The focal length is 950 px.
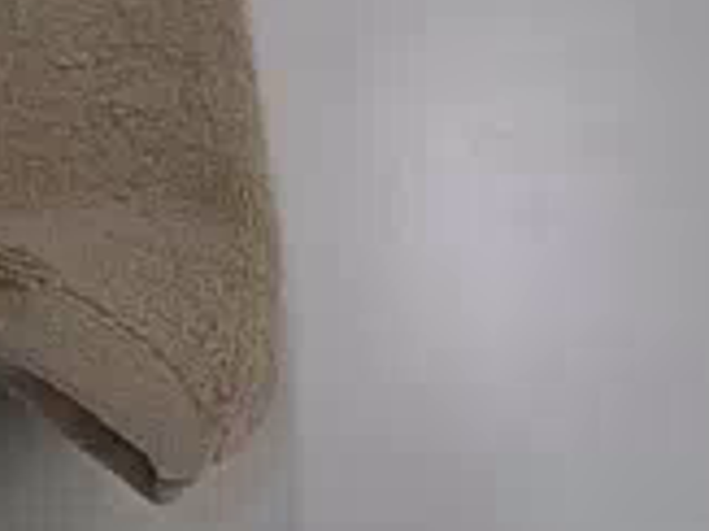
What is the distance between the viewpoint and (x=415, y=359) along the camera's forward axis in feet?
0.902

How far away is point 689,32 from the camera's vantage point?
43.2cm

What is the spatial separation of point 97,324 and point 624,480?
0.178 meters

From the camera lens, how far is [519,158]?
0.339 meters

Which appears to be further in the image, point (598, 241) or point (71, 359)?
point (598, 241)

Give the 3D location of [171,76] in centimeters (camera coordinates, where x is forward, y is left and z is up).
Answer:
(26.4, 5.2, 5.4)

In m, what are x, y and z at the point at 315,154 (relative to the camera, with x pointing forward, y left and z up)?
(0.295, 0.013, 0.034)

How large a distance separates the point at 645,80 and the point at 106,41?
231mm

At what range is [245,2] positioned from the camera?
304 millimetres

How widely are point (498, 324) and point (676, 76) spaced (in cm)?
17.4

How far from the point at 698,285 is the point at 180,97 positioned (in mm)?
198

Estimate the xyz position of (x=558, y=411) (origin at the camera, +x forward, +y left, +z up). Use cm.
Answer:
(29.1, -6.0, -4.4)

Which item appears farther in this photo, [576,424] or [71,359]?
[576,424]

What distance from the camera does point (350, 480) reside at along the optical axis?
0.808ft

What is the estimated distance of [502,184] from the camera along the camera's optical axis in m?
0.328

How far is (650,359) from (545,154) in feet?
0.263

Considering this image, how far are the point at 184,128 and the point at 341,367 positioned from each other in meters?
0.079

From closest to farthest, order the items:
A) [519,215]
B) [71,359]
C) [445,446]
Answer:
[71,359]
[445,446]
[519,215]

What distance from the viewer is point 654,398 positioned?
1.022 feet

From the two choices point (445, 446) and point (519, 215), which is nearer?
point (445, 446)

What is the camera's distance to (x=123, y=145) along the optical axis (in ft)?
0.808

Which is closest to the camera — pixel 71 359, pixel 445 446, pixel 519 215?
pixel 71 359

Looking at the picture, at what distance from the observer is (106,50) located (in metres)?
0.261
